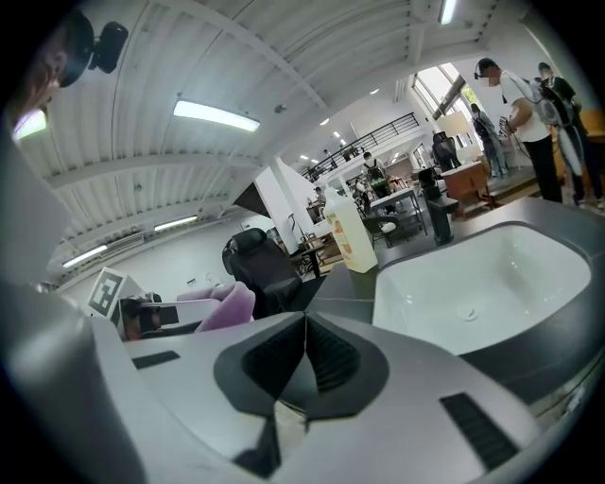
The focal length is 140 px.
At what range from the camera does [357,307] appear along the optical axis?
0.937 feet

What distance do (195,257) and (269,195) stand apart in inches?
129.89

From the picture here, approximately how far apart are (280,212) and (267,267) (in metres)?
2.942

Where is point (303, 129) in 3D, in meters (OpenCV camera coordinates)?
(-0.027, -2.266, 2.392)

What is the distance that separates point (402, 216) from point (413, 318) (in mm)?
2454

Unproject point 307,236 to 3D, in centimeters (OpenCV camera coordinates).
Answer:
(4.8, -12.7, 282.4)

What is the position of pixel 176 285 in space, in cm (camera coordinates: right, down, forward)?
(-398.9, 129.4, 344.0)

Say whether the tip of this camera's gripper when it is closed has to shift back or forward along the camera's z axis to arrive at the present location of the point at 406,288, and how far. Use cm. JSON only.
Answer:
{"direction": "forward", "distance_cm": 15.3}

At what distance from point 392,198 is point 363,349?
7.887 feet

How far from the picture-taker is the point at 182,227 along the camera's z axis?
12.613 ft

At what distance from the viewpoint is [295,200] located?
9.898ft

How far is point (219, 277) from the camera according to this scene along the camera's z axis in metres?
4.565

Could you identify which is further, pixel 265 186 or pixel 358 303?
pixel 265 186

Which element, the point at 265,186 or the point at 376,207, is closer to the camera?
the point at 376,207

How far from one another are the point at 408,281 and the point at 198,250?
18.264ft

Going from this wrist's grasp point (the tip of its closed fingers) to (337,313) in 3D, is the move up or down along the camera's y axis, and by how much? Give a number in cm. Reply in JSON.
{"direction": "down", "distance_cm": 10.6}

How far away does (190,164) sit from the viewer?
6.007 feet

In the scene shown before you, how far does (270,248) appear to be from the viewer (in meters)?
1.344

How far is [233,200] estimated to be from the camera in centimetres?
414.6

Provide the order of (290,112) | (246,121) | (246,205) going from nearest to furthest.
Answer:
(246,121)
(290,112)
(246,205)

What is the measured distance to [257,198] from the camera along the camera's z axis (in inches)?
177.59

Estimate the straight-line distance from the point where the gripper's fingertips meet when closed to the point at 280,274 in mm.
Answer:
1172

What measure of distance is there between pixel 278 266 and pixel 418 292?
1.150 metres

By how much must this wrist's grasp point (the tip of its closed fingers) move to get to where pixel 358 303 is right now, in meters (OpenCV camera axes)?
(0.126, 0.083, 0.188)

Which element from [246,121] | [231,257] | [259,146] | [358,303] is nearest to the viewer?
[358,303]

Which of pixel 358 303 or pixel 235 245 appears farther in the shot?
pixel 235 245

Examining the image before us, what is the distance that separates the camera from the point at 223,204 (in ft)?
13.680
